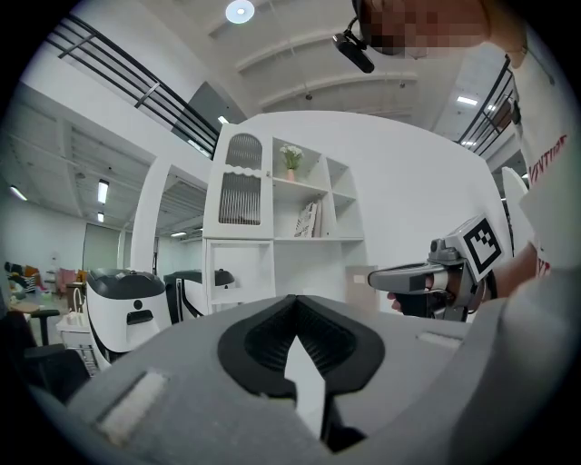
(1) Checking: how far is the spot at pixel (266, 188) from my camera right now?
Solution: 65 cm
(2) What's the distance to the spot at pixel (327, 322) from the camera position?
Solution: 7 cm
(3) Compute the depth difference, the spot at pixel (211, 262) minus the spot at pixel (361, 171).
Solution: -50 cm
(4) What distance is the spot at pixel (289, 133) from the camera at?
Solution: 156 cm
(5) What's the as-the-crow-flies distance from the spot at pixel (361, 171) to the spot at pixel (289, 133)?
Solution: 114 cm
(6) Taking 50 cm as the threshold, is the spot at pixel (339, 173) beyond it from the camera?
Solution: yep
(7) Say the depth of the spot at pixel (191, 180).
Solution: 178 cm
